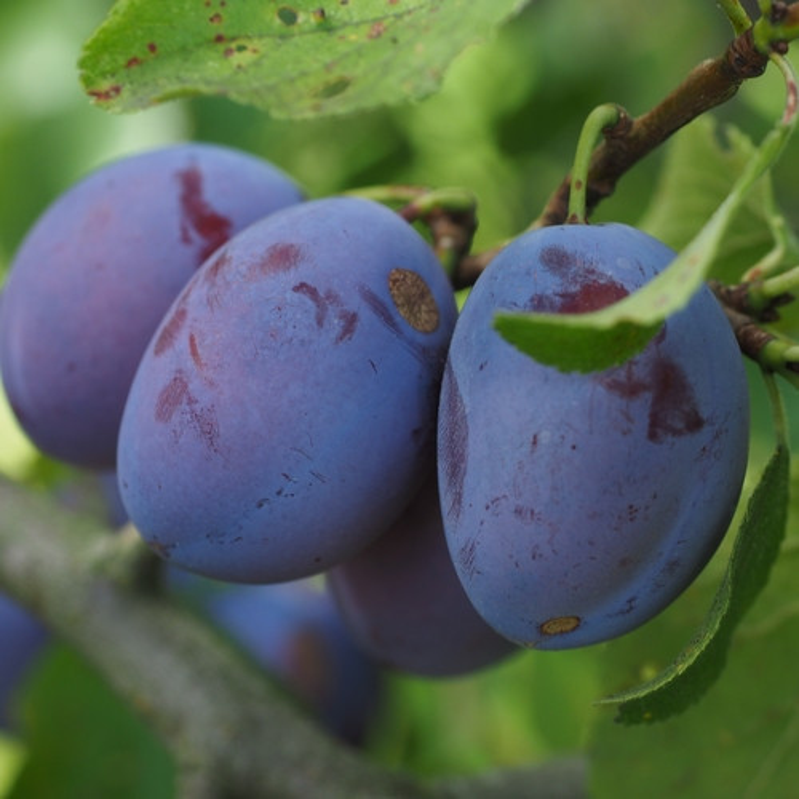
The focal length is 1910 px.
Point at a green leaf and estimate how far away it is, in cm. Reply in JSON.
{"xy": [724, 606], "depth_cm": 20.8}
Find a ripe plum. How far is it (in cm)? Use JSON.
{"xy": [585, 448], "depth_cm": 20.1}
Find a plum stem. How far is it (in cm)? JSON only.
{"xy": [584, 154], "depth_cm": 22.0}
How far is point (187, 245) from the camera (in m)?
0.254
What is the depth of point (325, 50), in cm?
23.0
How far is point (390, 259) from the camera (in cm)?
22.6
